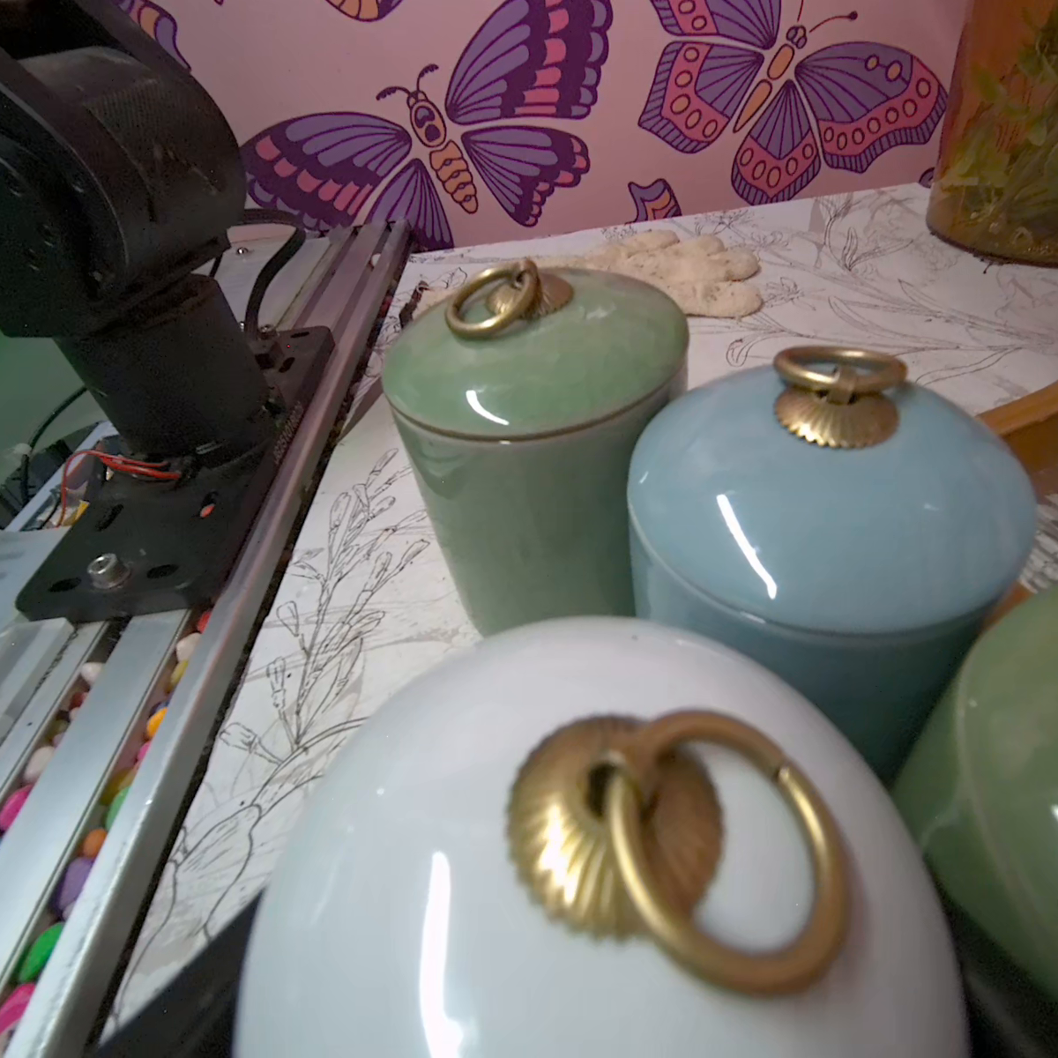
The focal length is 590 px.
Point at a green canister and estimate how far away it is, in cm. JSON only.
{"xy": [532, 372], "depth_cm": 13.3}
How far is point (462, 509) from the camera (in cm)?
14.7
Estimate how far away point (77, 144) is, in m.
0.18
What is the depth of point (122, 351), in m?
0.23
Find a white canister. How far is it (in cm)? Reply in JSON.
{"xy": [461, 909], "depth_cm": 5.3}
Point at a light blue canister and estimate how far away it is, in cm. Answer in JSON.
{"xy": [831, 509], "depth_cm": 9.9}
